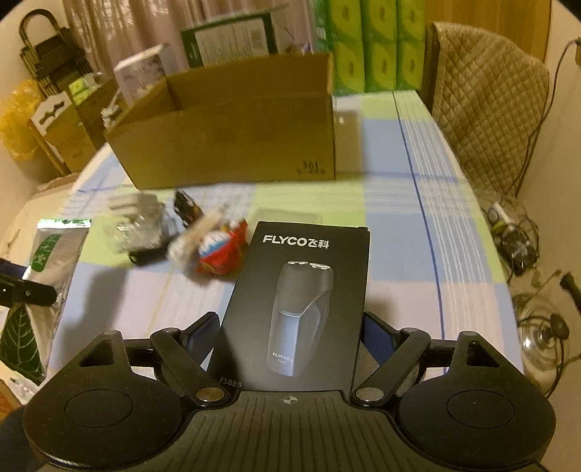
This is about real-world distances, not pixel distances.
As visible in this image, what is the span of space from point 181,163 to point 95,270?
201 millimetres

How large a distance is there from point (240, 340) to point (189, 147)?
0.293 meters

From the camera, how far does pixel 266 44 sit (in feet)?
1.409

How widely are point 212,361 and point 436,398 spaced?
0.344ft

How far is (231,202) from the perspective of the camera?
360 mm

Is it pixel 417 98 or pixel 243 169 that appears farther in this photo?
pixel 417 98

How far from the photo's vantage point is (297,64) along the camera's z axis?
1.291ft

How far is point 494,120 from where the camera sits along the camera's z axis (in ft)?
1.792

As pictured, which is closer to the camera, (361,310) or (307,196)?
(361,310)

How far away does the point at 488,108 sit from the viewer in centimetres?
52.7

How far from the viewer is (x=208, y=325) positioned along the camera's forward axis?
0.122 m

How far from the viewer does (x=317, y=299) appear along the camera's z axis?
0.129m

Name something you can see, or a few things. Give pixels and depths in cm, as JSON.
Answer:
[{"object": "quilted chair", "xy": [487, 109], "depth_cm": 53.0}, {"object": "open cardboard box", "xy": [232, 145], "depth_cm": 32.3}, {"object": "black FLYCO shaver box", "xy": [305, 276], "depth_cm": 13.6}]

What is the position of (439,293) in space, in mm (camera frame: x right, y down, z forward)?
(151, 42, 243)

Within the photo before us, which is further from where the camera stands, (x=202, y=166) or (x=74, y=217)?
(x=74, y=217)

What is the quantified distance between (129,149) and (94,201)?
0.174m

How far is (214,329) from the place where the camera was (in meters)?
0.129

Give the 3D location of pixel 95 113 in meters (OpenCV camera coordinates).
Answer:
(-0.952, -0.676, 0.948)
